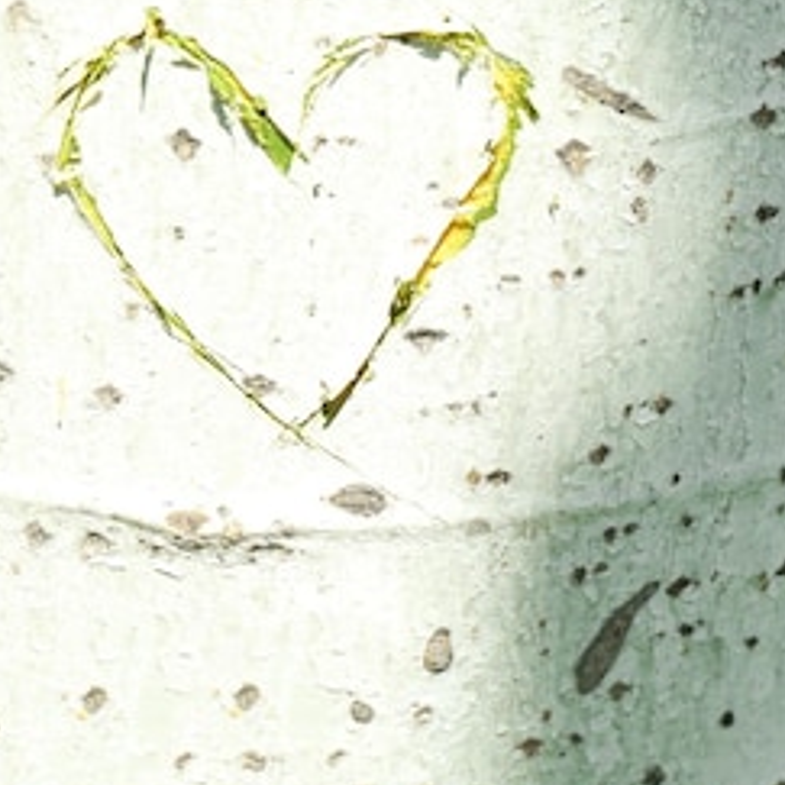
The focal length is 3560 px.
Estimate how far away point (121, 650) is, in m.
0.801
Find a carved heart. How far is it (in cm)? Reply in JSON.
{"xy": [282, 159], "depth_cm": 77.2}
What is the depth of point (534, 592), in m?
0.826
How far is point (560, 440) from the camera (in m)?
0.814
